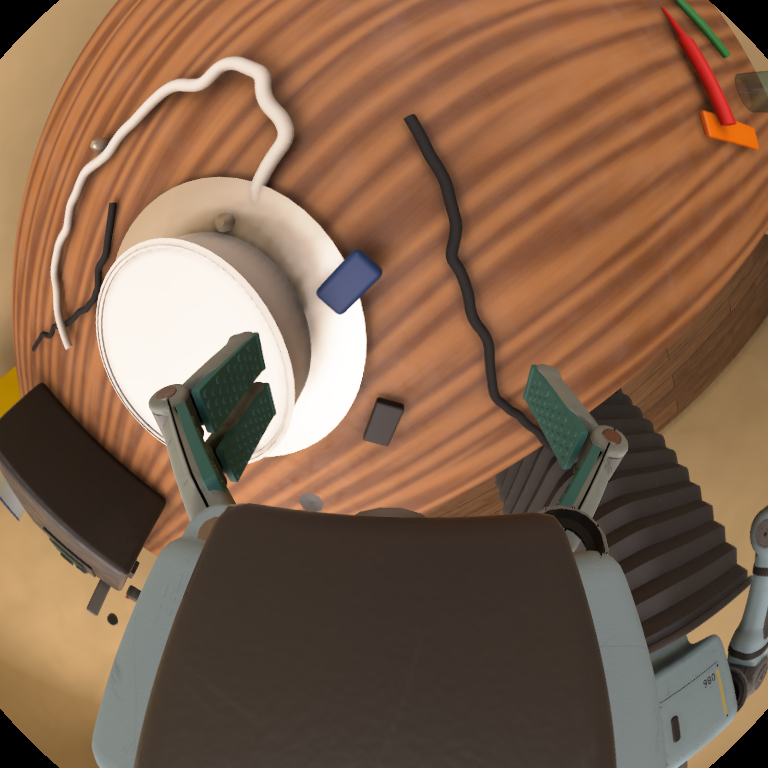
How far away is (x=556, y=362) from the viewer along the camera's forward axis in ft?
1.07

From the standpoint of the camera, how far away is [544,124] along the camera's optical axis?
188 mm

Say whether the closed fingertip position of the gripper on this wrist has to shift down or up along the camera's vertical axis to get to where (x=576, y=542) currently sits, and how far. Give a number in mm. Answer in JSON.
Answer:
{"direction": "down", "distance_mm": 43}

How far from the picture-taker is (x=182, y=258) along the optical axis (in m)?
0.20

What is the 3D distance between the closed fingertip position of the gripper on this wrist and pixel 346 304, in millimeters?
162

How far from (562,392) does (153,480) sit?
29.52 inches

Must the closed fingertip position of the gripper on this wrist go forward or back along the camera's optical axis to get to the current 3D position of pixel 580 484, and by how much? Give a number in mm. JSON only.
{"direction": "back", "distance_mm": 66}

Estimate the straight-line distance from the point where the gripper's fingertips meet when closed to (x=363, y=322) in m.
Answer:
0.18

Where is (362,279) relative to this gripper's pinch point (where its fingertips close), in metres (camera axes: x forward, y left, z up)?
(0.126, 0.025, 0.090)

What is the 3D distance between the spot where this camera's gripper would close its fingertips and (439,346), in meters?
0.20

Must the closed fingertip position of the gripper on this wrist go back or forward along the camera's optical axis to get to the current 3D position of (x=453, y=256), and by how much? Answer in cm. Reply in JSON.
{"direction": "forward", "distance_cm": 13.0}

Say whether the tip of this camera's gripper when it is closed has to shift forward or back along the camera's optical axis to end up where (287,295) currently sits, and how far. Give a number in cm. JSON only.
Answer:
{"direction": "forward", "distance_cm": 13.8}

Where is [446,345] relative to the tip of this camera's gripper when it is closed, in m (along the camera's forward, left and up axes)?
(0.192, -0.062, 0.039)

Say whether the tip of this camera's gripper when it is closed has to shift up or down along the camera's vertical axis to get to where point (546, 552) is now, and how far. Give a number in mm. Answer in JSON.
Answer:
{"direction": "down", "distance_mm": 16}

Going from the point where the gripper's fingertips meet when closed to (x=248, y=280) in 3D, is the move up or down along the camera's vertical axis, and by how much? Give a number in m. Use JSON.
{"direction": "up", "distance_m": 0.081}

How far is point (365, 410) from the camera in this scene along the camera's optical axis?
1.234 feet

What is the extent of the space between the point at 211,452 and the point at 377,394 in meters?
0.27

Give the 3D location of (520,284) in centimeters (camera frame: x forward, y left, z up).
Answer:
(28.2, -14.2, 10.3)

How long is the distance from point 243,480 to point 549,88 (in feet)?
2.27

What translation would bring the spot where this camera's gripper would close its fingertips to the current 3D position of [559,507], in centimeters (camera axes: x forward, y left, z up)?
(-8.7, -2.6, -2.6)
